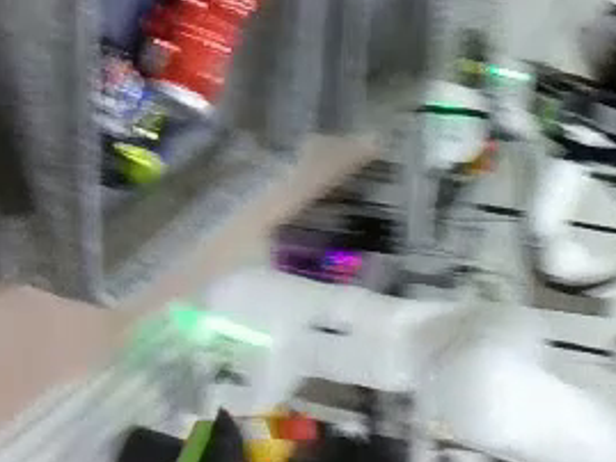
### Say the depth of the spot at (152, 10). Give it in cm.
about 52.4 cm

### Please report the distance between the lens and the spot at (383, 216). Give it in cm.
about 220.3 cm

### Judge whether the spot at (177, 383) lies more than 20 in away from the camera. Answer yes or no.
yes

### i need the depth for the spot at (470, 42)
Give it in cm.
about 222.7 cm

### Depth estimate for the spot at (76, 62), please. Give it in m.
about 0.340 m

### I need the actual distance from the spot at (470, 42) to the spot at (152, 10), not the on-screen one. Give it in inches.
about 72.0 in

